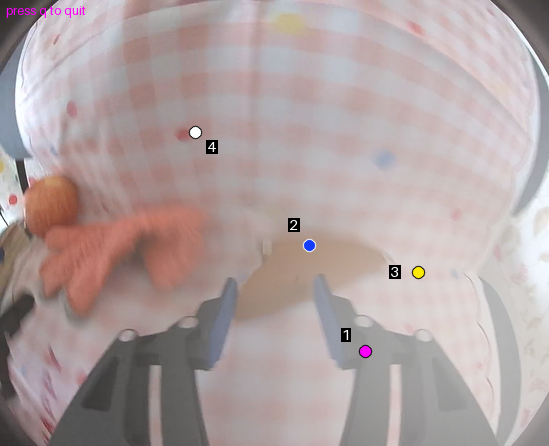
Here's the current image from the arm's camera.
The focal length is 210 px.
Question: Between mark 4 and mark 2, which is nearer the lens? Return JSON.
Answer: {"result": "mark 4"}

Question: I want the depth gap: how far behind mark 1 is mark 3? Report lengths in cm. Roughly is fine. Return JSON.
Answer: {"result_cm": 12}

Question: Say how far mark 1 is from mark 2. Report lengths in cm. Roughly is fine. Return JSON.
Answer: {"result_cm": 12}

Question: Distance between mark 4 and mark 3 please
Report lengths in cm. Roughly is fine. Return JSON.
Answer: {"result_cm": 24}

